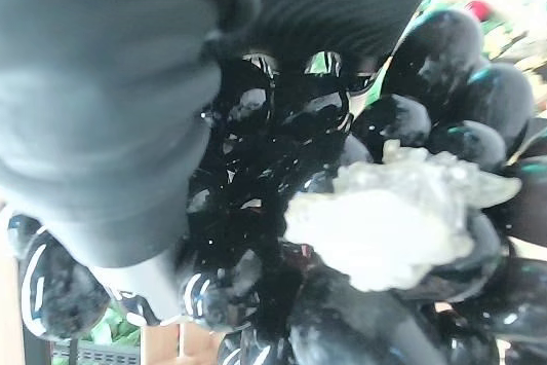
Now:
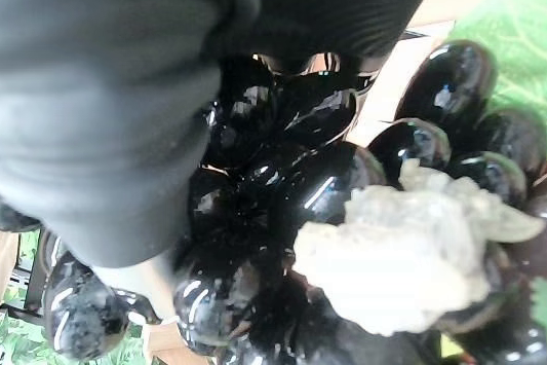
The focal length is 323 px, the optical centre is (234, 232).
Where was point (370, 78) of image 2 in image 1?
on the gripper
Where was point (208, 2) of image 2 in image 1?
on the gripper
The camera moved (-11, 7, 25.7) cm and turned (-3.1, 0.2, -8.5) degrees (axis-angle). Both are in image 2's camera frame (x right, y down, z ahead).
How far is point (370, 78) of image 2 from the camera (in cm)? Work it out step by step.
Same point in image 1: it moves with the camera, so can't triangulate
Estimated depth ≈ 8.8 cm
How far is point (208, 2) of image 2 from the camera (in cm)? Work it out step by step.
Same point in image 1: it moves with the camera, so can't triangulate
Estimated depth ≈ 4.7 cm
